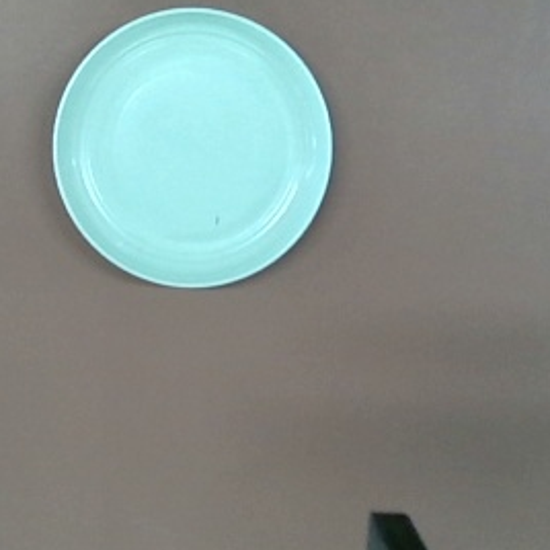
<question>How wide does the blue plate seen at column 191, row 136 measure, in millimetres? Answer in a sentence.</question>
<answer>The breadth of the blue plate seen at column 191, row 136 is about 198 mm.</answer>
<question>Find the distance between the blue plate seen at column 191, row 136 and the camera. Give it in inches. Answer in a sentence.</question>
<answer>The depth of the blue plate seen at column 191, row 136 is 23.1 in.</answer>
